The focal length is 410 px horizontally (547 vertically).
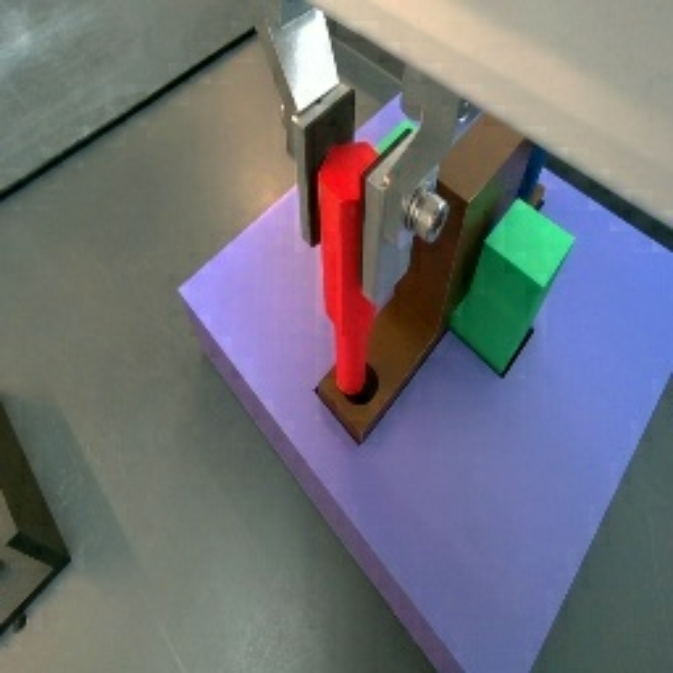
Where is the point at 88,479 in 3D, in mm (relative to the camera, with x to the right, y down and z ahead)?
(-152, 68, 257)

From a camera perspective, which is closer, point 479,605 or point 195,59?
point 479,605

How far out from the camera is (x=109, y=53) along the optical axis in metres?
0.40

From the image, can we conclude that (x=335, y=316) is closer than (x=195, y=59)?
Yes

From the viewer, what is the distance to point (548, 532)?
0.18m

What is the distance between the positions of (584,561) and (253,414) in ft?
0.66

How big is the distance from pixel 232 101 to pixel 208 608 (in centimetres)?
35.3

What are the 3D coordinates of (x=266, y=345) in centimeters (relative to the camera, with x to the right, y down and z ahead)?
(-3.5, 0.4, 23.2)

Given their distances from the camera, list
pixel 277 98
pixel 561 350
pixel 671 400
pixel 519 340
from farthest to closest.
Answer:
1. pixel 277 98
2. pixel 671 400
3. pixel 561 350
4. pixel 519 340

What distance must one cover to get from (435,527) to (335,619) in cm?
7.5

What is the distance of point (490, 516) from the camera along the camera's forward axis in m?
0.19

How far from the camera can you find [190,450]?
0.866 ft

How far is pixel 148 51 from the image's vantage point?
1.361 ft

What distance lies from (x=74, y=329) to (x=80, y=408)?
53 mm

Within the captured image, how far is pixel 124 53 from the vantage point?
1.329 ft

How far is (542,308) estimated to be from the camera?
0.24 m

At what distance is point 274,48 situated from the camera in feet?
0.39

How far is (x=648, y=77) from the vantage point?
0.175ft

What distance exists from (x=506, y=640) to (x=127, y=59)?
0.47 m

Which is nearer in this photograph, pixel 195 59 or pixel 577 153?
pixel 577 153

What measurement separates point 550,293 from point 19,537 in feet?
0.99

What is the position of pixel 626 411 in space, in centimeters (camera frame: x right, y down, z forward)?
(15.3, 2.9, 20.8)

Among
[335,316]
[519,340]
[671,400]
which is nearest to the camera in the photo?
[335,316]
